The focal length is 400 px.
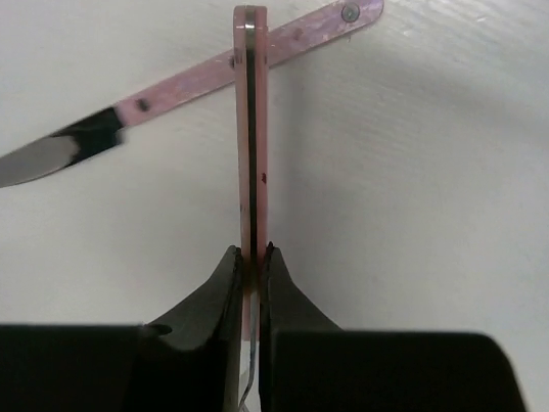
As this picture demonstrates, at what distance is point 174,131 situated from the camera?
0.595 feet

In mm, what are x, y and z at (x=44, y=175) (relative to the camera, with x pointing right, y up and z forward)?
(-117, 16, 202)

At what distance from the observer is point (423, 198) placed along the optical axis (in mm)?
176

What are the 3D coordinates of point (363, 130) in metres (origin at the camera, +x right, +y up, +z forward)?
(0.037, 0.032, 0.168)

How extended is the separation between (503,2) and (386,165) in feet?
0.232

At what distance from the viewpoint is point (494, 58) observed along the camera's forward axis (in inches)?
5.89

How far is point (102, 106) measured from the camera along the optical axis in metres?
0.182

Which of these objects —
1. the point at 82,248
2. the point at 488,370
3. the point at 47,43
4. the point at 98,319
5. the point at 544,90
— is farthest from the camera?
the point at 98,319

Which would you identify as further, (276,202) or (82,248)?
(82,248)

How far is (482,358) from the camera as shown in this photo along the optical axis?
0.032 meters

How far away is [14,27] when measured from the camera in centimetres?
17.3

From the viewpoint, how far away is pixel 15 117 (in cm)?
19.1

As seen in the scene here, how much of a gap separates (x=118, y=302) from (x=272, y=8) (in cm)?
17.6

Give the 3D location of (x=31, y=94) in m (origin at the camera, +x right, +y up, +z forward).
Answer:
(-0.113, 0.052, 0.185)

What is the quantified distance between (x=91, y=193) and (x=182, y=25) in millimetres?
96

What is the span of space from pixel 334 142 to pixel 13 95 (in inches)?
5.95

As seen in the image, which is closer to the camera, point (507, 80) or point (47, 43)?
point (507, 80)

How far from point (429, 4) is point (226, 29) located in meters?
0.077

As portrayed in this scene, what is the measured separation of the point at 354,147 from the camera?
0.172 meters

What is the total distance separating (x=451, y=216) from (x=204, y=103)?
0.119 m

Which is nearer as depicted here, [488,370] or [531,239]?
[488,370]

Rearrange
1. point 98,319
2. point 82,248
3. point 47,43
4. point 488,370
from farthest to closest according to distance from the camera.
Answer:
point 98,319 > point 82,248 > point 47,43 > point 488,370

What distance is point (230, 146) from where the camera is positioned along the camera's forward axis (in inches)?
7.10
